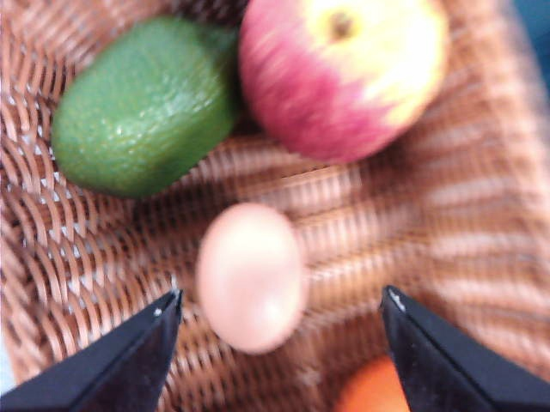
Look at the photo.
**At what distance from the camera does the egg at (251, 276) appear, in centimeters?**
around 14.5 cm

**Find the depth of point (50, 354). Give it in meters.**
around 0.137 m

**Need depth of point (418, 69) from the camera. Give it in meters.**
around 0.121 m

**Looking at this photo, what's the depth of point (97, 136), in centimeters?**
around 13.3 cm

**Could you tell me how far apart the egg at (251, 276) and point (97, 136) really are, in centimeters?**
around 7.2 cm

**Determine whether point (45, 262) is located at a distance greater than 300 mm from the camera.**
no

